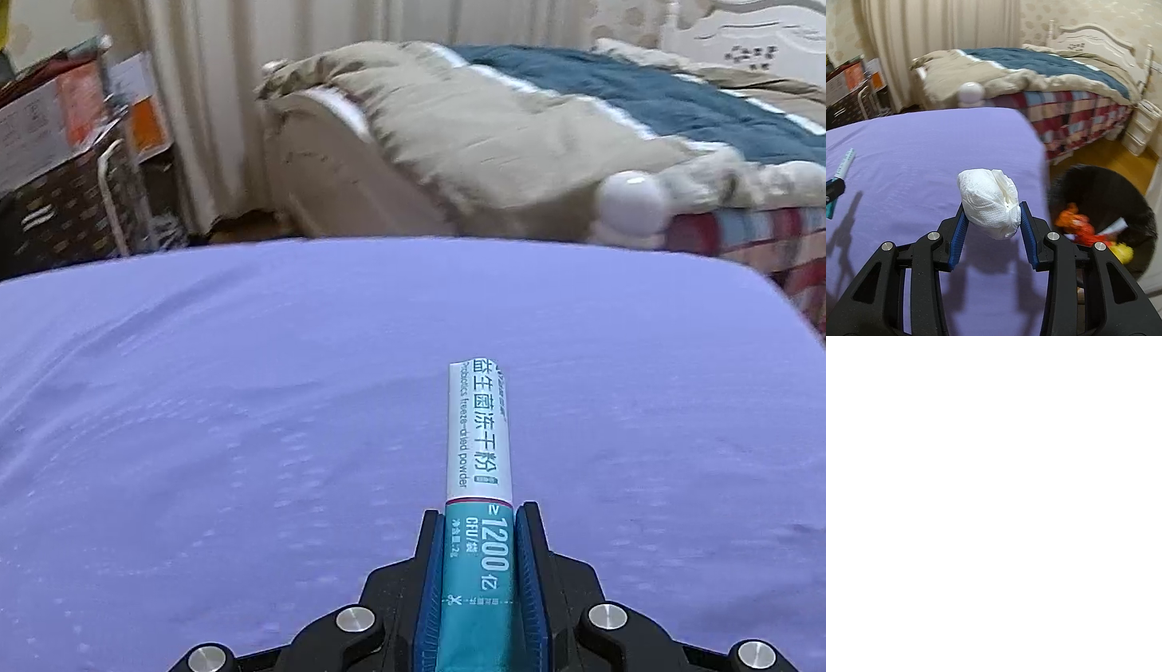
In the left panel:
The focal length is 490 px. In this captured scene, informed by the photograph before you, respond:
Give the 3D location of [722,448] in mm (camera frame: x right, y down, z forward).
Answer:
(136, 47, 181)

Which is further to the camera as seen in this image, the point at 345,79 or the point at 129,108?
the point at 129,108

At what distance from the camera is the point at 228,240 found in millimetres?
1785

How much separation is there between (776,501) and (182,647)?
0.788 feet

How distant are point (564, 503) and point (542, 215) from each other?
294mm

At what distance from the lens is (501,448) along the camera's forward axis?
0.122 meters

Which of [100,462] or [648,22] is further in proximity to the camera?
[648,22]

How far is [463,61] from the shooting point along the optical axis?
3.234 ft

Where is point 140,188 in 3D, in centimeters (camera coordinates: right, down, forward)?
(-86.4, -48.3, 132.0)

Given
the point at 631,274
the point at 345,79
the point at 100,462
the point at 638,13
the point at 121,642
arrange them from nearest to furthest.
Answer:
the point at 121,642
the point at 100,462
the point at 631,274
the point at 345,79
the point at 638,13

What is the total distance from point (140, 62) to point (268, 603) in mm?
1654

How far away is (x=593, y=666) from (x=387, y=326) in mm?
215

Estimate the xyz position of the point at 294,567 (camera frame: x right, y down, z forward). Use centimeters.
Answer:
(-4.4, 7.9, 15.5)

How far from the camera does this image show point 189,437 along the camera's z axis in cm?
20.5

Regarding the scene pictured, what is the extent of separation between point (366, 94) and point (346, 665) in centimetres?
81.6

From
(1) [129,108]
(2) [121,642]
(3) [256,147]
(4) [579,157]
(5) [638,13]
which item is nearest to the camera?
(2) [121,642]

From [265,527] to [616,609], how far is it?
13.9 cm

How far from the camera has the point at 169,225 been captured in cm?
159.5

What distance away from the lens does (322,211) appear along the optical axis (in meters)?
1.273

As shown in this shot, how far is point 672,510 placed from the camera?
0.161m

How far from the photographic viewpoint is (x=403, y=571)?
8.7 centimetres

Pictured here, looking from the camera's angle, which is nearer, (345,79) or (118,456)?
(118,456)

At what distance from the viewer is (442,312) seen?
0.890ft
